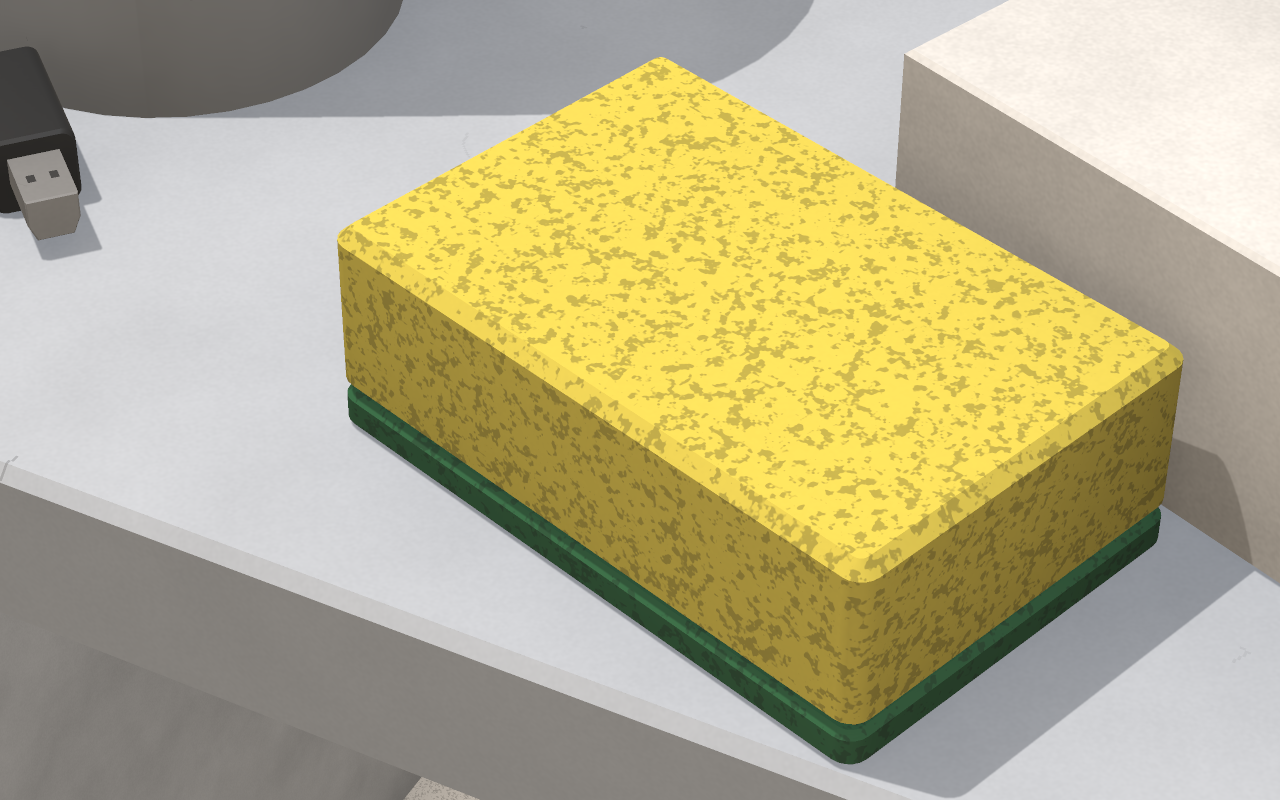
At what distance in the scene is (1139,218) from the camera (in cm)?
42.3

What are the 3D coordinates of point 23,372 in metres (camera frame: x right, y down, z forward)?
(-0.088, -0.004, 0.466)

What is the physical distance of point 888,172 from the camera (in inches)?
19.89

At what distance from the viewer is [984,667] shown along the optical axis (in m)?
0.418

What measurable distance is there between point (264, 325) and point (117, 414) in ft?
0.091

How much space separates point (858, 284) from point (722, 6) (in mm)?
125

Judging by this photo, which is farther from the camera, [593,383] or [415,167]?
[415,167]

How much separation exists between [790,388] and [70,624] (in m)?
0.116

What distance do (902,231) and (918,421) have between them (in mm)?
40

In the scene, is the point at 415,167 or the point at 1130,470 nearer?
the point at 1130,470

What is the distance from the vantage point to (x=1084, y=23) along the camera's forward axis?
1.477 ft

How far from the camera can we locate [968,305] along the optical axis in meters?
0.425

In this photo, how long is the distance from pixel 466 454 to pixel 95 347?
66 millimetres

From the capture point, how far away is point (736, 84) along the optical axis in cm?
52.4

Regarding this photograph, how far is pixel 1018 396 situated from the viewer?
0.410m

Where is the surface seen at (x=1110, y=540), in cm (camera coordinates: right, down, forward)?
(6.1, 1.8, 42.7)

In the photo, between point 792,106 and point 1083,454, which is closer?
point 1083,454

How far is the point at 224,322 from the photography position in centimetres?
47.5

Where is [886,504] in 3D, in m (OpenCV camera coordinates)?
(0.030, 0.013, 0.394)

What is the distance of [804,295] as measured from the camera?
426 mm

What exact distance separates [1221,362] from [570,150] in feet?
0.308
